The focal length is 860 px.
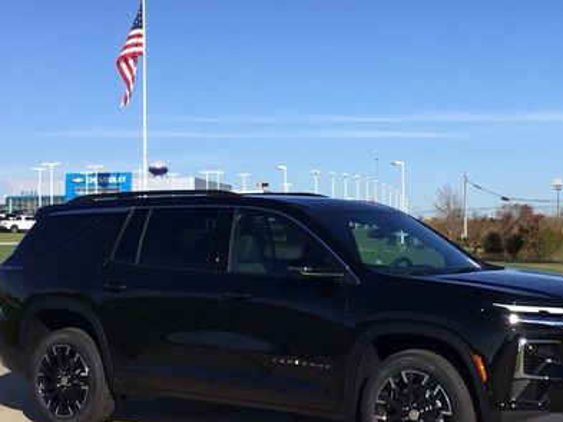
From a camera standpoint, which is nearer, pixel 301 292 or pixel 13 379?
pixel 301 292

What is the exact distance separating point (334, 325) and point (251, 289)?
2.32 ft

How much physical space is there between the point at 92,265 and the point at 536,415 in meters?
3.66

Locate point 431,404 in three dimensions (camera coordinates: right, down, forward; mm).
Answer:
(946, 1218, 5331)

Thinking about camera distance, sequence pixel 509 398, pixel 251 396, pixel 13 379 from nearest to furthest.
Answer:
pixel 509 398
pixel 251 396
pixel 13 379

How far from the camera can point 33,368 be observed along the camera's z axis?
707 centimetres

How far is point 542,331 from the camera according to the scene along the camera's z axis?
16.5 ft

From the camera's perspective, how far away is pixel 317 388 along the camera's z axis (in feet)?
18.7

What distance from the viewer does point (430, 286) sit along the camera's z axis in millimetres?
5390

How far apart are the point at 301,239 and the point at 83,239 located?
6.82 feet

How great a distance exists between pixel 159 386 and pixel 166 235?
1.15 metres

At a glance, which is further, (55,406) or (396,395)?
(55,406)

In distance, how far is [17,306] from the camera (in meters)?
7.26

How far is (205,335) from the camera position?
6174mm

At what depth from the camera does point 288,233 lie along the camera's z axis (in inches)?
241

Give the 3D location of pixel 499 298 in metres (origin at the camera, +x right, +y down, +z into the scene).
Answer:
(1.32, 0.53, 5.14)

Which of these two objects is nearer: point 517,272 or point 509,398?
point 509,398

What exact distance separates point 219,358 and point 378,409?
1.24 metres

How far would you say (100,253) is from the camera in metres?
6.95

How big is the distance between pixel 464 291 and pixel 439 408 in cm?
76

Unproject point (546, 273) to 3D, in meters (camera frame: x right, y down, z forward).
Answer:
(1.94, 0.46, 6.17)

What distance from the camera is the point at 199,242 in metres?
6.45

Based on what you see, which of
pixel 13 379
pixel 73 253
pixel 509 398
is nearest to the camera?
pixel 509 398
